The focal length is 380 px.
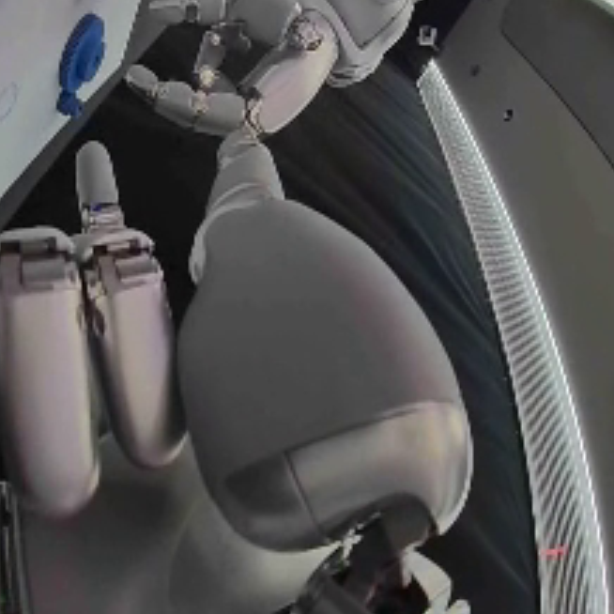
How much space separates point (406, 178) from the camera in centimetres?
214.2

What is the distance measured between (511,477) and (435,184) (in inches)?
60.64

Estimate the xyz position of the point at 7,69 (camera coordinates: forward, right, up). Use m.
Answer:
(0.148, -0.169, 0.104)

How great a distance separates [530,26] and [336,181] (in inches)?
79.34

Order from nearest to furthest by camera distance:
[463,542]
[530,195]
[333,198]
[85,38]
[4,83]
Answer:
[4,83], [85,38], [463,542], [333,198], [530,195]

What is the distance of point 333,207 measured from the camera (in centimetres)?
145.6

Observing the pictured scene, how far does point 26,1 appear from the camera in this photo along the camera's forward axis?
0.439ft

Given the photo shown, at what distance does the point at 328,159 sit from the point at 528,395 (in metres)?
1.287

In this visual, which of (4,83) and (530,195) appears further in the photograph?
(530,195)

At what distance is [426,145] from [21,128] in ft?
9.632

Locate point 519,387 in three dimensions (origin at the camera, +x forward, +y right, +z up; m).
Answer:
(1.736, 1.024, -0.343)

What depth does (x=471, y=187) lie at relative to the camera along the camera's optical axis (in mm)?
2526

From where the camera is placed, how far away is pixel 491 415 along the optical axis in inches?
60.98

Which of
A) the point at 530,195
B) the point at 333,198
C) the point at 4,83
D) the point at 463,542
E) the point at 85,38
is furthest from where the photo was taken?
the point at 530,195

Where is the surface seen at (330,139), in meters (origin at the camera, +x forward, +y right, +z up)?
(1.758, 0.131, 0.637)

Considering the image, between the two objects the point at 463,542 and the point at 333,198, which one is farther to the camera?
the point at 333,198

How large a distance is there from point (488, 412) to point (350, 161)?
109.4 cm

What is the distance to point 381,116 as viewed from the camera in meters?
2.416

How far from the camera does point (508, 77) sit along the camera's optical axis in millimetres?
2394

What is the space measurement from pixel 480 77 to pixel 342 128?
5.279 ft

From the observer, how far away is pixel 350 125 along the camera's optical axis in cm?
200.5

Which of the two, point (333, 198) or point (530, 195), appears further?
point (530, 195)

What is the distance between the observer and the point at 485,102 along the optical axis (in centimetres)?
258.3
